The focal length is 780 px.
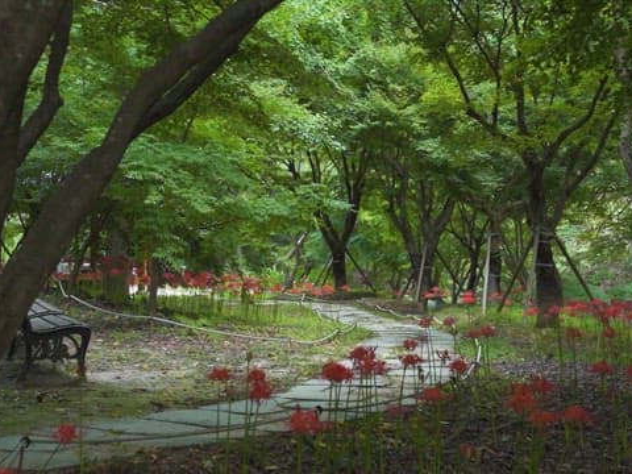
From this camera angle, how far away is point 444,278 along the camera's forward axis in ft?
99.5

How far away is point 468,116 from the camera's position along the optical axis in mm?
12658

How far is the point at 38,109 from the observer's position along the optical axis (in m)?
3.41

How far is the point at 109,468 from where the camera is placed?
3643mm

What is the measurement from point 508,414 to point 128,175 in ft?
19.0

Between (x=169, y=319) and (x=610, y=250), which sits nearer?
(x=169, y=319)

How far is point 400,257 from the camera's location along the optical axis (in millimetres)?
25875

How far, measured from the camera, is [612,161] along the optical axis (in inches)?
624

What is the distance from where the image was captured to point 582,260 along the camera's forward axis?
906 inches

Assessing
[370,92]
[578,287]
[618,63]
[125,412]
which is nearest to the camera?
[125,412]

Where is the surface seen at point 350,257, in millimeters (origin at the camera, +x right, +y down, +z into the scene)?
(1177, 687, 26083)

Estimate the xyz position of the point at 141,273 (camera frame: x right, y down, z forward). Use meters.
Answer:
(-2.73, 0.57, 12.33)

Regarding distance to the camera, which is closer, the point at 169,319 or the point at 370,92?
the point at 169,319

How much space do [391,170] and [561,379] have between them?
14.4 metres

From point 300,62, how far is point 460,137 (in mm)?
5418

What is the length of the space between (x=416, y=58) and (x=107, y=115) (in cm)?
428

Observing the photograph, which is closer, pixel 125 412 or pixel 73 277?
pixel 125 412

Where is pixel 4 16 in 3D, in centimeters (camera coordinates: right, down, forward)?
(-112, -79, 284)

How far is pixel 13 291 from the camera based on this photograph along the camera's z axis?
2.80 m

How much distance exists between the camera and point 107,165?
3057 mm

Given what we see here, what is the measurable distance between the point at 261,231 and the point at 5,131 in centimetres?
1011

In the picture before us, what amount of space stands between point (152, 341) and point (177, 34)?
475cm

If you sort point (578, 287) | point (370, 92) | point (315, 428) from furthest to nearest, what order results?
point (578, 287), point (370, 92), point (315, 428)
